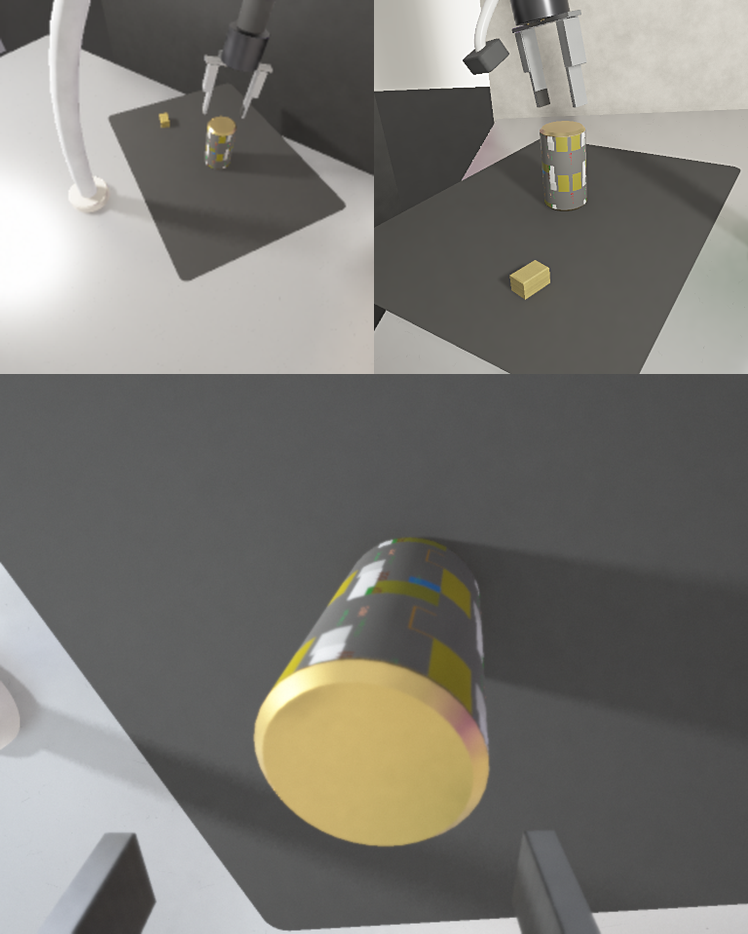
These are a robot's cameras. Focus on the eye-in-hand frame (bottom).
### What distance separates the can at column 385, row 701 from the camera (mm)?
Maybe 114 mm.

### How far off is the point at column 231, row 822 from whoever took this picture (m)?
That's 0.340 m.

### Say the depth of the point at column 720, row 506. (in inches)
Depth: 7.4 in.

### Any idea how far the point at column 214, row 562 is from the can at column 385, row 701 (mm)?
I'd say 163 mm.

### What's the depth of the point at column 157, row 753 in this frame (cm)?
Around 31.8 cm.

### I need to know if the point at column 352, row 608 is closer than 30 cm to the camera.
Yes.

